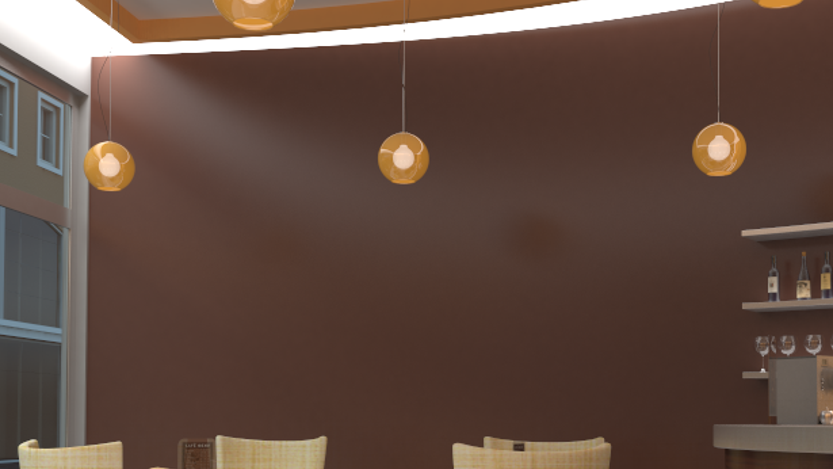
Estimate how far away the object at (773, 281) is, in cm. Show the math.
Edge pixels: (773, 256), (773, 301)
Actual span ≈ 27.9 cm
Apparent span = 301 - 256 = 45 px
Focal length ≈ 1200 px
Distance = focal length × actual span / apparent span = 1200 × 27.9 / 45 = 744.0 cm
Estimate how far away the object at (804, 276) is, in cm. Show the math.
Edge pixels: (802, 252), (804, 299)
Actual span ≈ 28.5 cm
Apparent span = √((804 - 802)² + (299 - 252)²) = 47 px
Distance = focal length × actual span / apparent span = 1200 × 28.5 / 47 = 727.7 cm
